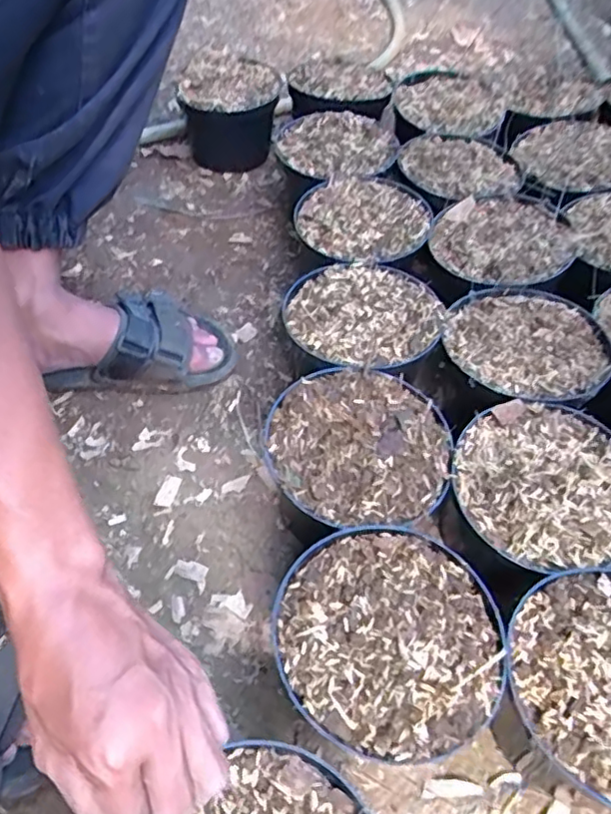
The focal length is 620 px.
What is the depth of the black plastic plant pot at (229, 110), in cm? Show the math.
Endpoints: (229, 50), (229, 173)
True size ≈ 17.8 cm
Size in pixels = 173 - 50 = 123 px
Depth = focal length * true size / size in pixels = 620 * 17.8 / 123 = 89.7 cm
